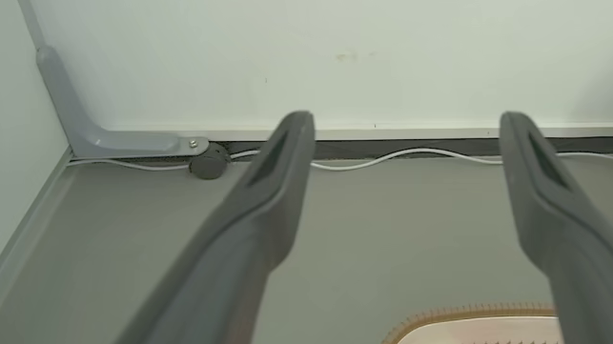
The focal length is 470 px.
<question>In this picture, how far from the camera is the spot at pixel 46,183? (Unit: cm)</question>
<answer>around 62.7 cm</answer>
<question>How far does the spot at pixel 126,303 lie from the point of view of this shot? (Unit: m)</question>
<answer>around 0.576 m</answer>
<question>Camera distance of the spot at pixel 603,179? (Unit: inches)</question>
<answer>around 26.6 in</answer>
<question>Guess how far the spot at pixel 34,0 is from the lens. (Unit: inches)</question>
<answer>around 22.6 in</answer>
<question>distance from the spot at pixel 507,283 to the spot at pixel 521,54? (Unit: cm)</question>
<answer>around 31.4 cm</answer>
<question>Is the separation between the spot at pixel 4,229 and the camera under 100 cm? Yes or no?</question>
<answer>yes</answer>
